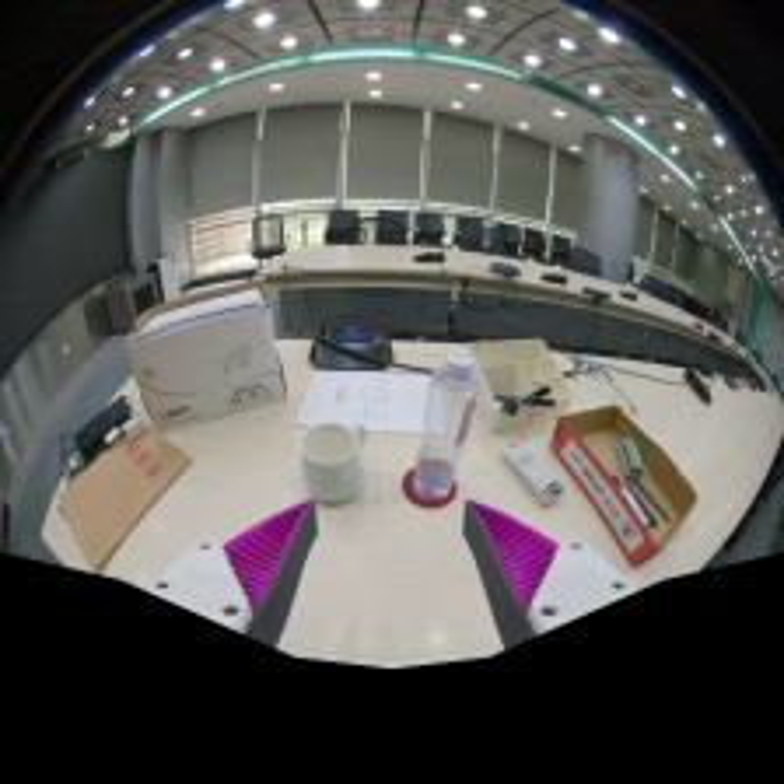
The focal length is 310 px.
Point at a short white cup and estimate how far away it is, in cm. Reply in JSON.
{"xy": [337, 463], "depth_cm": 38.9}
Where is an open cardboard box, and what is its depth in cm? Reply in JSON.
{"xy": [624, 481], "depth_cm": 47.4}
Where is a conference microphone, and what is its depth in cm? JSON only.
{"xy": [351, 348], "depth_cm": 76.5}
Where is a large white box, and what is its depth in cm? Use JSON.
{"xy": [208, 358], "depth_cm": 50.1}
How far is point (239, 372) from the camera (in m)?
0.552
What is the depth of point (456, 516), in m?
0.437
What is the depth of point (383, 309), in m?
2.478
